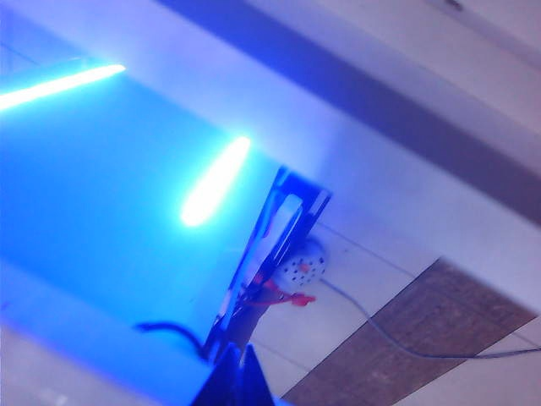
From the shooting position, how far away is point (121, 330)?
0.521 ft

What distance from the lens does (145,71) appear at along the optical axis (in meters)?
0.106

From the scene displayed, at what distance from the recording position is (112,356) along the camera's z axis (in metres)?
0.149

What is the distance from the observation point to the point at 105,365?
14.5 cm

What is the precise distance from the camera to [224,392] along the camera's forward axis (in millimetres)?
80

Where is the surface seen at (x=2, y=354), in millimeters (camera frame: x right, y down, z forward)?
(-109, 61, 153)

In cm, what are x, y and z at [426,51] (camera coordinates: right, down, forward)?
(6.6, -6.6, 16.9)

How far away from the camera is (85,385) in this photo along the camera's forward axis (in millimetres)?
147

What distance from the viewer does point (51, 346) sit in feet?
0.469

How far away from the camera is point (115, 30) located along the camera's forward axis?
0.337 feet

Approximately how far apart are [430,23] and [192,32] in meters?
0.121

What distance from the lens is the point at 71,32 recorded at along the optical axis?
10.6 centimetres

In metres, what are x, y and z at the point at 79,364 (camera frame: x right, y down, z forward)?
(-0.072, 0.060, 0.143)
